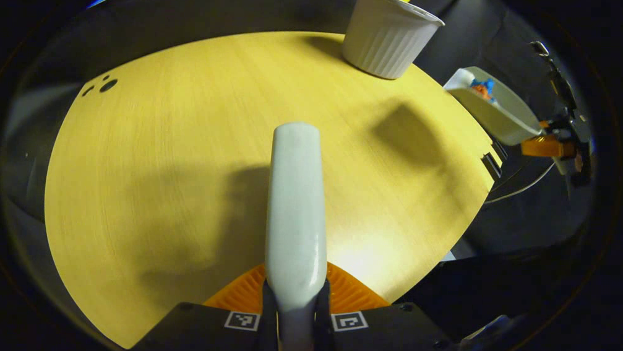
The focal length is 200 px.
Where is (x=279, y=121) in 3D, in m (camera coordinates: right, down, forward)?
(-0.038, -0.075, 0.230)

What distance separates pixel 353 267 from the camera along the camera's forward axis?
17.3cm

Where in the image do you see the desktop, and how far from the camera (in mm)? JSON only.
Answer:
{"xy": [158, 153], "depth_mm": 176}

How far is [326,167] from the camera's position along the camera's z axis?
0.706ft

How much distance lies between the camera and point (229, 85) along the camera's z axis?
0.241m

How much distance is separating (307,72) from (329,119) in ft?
0.406

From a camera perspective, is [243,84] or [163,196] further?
[243,84]

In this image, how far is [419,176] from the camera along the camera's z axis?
0.796 feet

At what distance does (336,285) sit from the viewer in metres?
0.103

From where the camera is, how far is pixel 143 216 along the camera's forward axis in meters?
0.144

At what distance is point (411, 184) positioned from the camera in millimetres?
233

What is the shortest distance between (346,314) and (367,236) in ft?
0.420

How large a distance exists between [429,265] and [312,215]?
192mm

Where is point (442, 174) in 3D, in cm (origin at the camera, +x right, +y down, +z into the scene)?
(20.1, -0.1, 25.7)

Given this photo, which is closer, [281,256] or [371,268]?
[281,256]

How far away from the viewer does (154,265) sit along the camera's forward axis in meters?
0.127

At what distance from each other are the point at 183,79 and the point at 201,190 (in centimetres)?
22.1
